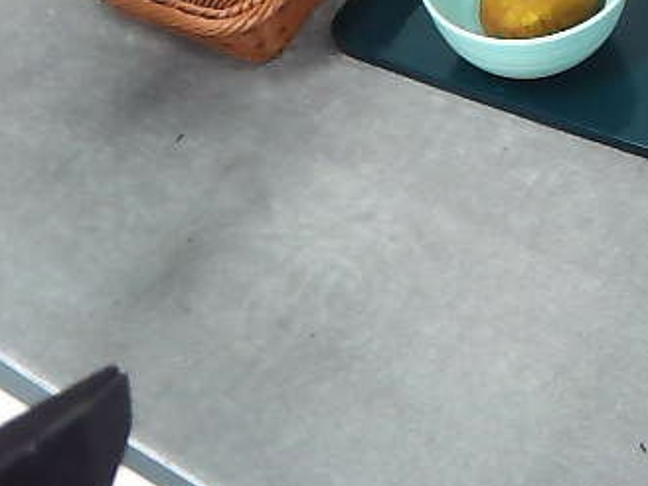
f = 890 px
The distance between the lens and the teal bowl near column 520, row 58 is 464 millimeters.
The spot at column 538, row 382 has a depth from the camera of 408 millimeters.
The distance between the camera and the desk near column 500, row 281 comes out to 441 millimeters.
Looking at the spot at column 528, row 85 and the spot at column 360, row 382, the camera sits closer to the spot at column 360, row 382.
Of the two, the spot at column 516, row 423 and the spot at column 326, row 170, the one nearest the camera is the spot at column 516, row 423.
